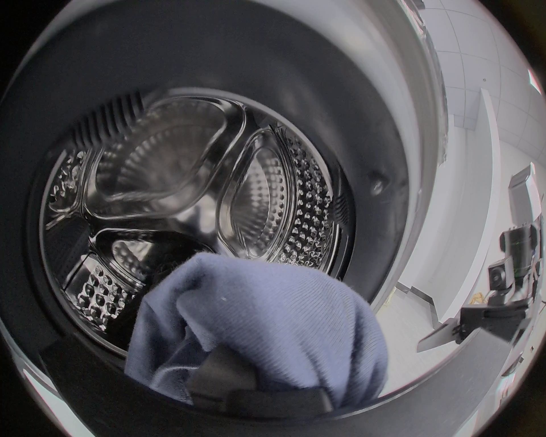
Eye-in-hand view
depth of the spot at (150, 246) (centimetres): 26.8
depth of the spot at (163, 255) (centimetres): 28.4
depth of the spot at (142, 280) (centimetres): 26.1
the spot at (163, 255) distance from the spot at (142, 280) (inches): 3.4
